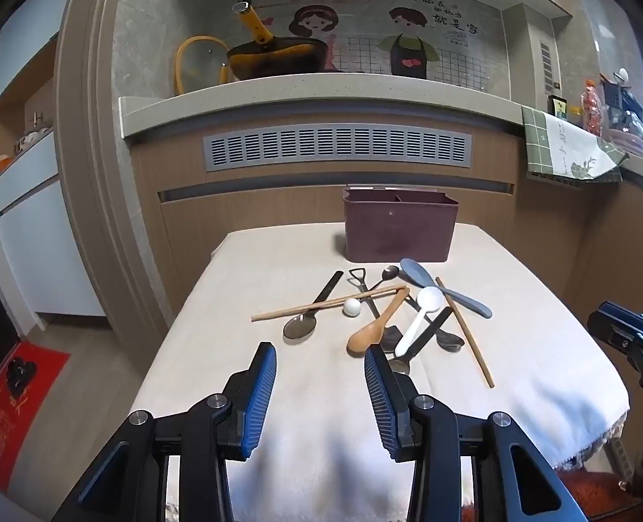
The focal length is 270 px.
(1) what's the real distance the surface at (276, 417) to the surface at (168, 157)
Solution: about 0.574 meters
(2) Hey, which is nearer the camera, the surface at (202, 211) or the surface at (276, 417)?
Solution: the surface at (276, 417)
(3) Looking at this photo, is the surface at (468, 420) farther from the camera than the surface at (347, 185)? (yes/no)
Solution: no
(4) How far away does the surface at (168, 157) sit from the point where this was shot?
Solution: about 0.511 meters
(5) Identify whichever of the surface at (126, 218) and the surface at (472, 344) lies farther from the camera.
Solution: the surface at (126, 218)
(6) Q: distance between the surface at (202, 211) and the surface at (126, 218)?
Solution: about 0.185 meters
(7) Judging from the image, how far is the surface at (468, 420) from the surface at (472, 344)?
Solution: about 0.236 meters
